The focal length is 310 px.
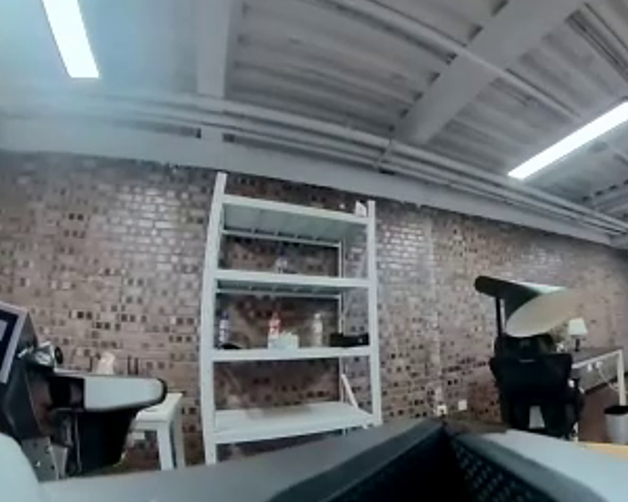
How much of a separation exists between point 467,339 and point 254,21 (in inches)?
125.52

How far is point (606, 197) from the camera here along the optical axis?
3268 millimetres

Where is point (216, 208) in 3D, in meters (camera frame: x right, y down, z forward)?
(-0.561, -0.242, 1.916)

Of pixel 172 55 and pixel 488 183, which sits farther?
pixel 488 183

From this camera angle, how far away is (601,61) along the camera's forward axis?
5.024ft

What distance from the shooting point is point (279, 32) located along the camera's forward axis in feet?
6.751

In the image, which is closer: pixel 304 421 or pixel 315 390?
pixel 304 421

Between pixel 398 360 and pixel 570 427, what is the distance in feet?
4.847

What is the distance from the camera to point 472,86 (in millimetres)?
1840

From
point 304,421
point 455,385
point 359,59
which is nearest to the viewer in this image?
point 304,421

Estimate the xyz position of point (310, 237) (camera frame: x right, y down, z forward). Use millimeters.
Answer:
(-28, -109, 2645)

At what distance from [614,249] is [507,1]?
5.155 m

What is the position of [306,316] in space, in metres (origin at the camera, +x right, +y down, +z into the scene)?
(-0.068, 0.510, 2.532)

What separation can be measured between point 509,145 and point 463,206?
0.845 meters

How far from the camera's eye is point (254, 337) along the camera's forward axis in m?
2.418

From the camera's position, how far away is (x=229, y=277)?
71.06 inches

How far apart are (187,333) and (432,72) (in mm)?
2637

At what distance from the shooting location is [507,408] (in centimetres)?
172.5

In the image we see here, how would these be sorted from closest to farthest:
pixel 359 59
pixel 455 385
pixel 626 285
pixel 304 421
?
pixel 304 421 < pixel 359 59 < pixel 455 385 < pixel 626 285

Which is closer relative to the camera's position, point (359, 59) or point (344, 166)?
point (359, 59)

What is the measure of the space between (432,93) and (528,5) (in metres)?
1.007

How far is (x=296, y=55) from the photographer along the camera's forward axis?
2.243 meters

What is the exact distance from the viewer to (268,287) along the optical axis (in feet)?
7.841
